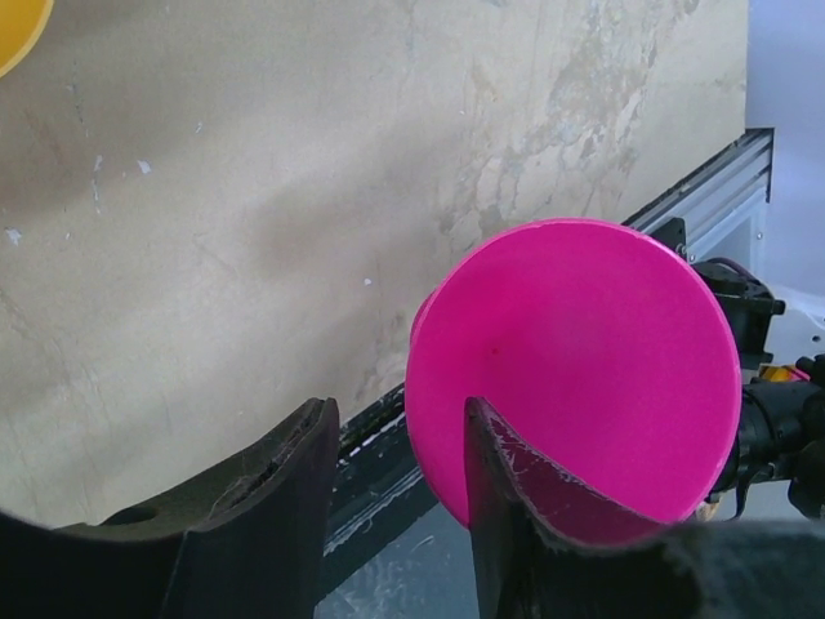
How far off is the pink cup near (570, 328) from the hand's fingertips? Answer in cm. 5.4 cm, roughly.
